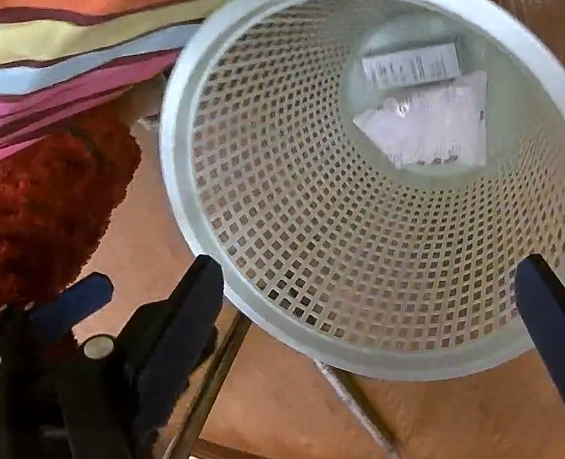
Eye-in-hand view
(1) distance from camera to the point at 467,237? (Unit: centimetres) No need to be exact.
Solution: Looks like 32cm.
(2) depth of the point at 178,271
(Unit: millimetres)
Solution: Estimated at 753mm.
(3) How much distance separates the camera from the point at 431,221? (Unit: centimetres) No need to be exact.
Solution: That's 37cm.
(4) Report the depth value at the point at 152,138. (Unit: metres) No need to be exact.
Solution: The point at 152,138 sits about 0.60m away.
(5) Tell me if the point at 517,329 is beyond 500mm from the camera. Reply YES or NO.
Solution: NO
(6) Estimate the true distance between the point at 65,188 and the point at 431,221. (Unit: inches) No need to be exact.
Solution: Around 13in, point to point.
